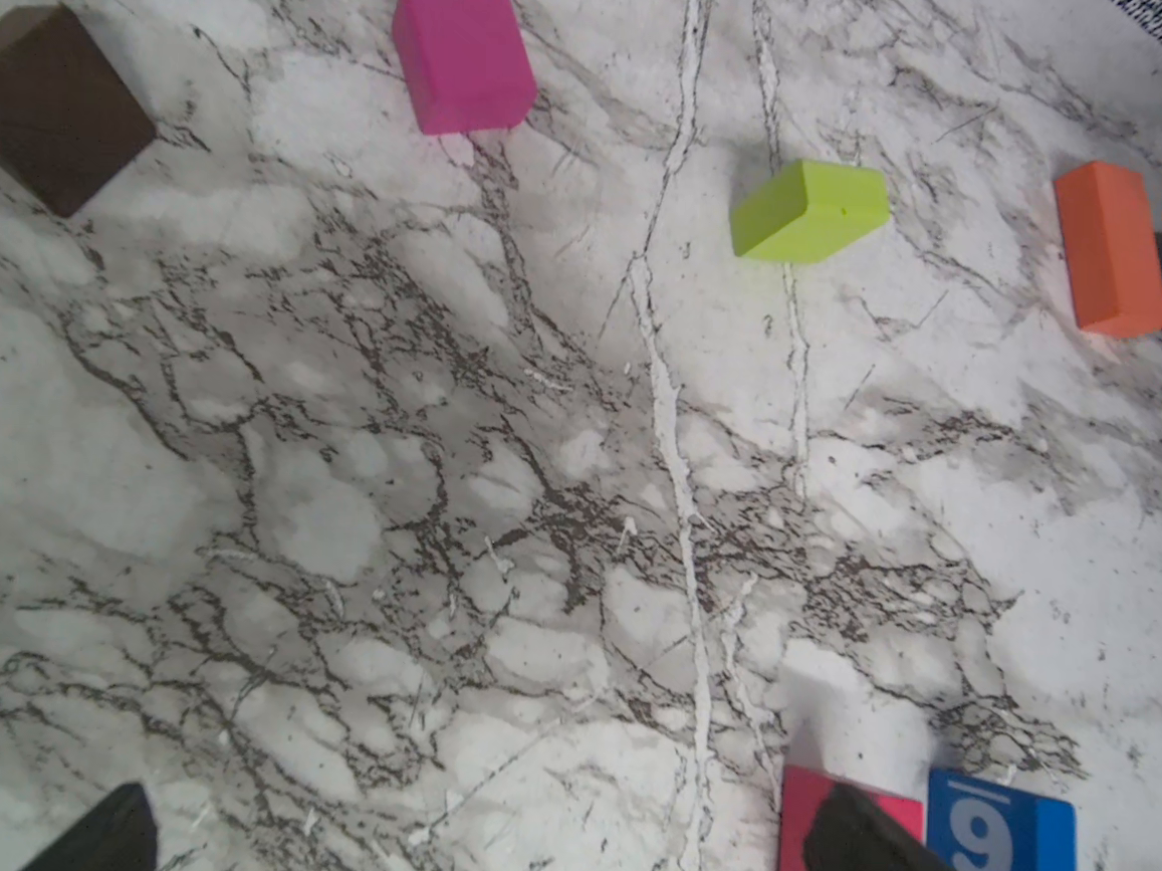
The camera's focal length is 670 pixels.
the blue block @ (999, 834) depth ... 178 mm.
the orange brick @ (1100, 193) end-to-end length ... 65 mm.
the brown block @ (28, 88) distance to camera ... 135 mm.
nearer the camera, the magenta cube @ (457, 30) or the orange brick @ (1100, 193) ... The magenta cube.
